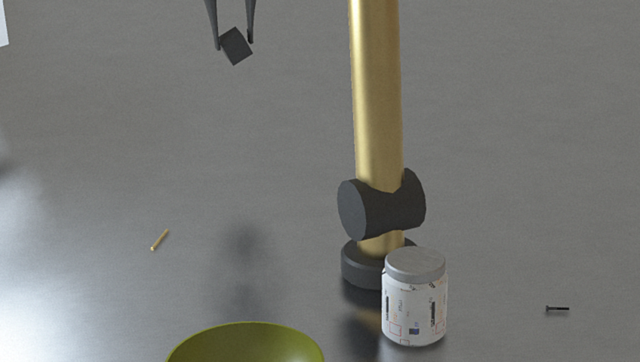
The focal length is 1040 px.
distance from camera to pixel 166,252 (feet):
5
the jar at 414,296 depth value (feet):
4
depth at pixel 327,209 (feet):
5
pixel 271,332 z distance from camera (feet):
4
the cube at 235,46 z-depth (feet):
6
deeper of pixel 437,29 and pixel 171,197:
pixel 437,29
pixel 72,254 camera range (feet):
5
